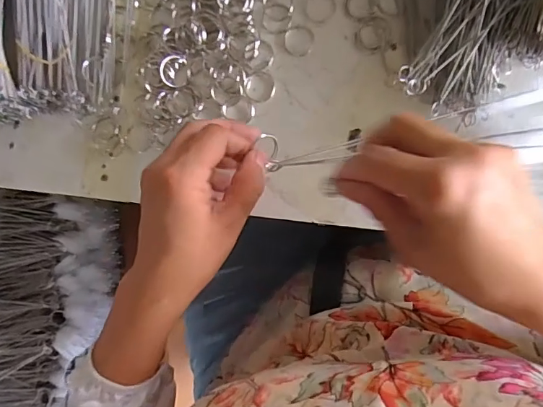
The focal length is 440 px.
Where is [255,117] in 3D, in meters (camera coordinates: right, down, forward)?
(-0.013, -0.068, 0.348)

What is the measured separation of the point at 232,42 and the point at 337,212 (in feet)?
0.519

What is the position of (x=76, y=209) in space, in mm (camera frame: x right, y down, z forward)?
(-281, 9, 647)

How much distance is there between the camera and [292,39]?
347 millimetres

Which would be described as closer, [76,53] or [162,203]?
[162,203]

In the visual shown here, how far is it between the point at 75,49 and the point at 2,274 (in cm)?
46.4

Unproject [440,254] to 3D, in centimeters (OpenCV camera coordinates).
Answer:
(8.3, 2.5, 21.1)

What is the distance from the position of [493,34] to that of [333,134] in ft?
0.419

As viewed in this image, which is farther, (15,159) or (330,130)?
(15,159)

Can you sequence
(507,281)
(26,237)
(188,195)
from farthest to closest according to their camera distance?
1. (26,237)
2. (188,195)
3. (507,281)

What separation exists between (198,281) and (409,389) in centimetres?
14.0

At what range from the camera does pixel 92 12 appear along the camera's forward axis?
371mm

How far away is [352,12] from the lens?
33.6 centimetres

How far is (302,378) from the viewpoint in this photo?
0.234 m

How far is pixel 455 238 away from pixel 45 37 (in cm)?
35.0

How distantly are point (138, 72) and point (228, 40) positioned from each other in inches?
3.15

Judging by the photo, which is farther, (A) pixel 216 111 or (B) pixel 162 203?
(A) pixel 216 111

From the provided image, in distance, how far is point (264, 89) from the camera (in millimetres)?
348

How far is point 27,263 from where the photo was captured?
2.235 ft

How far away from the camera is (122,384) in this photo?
28.7 centimetres

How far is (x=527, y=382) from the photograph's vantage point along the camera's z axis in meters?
0.194

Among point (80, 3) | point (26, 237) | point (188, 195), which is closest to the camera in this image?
point (188, 195)

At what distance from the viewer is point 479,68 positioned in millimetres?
298
